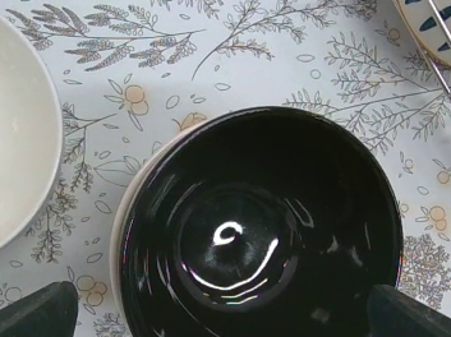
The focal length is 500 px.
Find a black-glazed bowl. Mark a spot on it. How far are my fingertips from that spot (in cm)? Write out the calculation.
Where the fingertips would meet: at (221, 296), depth ≈ 14.9 cm
Black-glazed bowl: at (257, 236), depth ≈ 22.9 cm
Forward = object depth − fingertip depth = 22.9 − 14.9 = 8.0 cm
Right of the fingertips ≈ 1.6 cm
Down from the fingertips ≈ -1.8 cm
Straight-line distance = √(forward² + right² + down²) = √(8.0² + 1.6² + (-1.8)²) = 8.4 cm
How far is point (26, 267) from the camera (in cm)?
26.2
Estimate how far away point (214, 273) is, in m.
0.23
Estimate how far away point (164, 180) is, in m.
0.17
